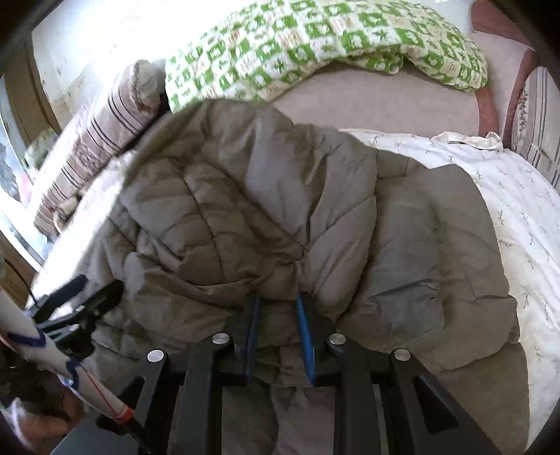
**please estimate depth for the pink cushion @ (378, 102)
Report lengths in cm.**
31.5

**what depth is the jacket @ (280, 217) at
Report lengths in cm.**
14.4

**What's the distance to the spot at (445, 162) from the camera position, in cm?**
25.4

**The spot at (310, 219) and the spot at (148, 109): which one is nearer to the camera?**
spot at (310, 219)

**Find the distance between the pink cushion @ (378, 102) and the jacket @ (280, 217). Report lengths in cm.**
36.0

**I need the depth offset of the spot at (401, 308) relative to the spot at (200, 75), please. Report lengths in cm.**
-21.1

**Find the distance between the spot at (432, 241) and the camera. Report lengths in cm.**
10.6

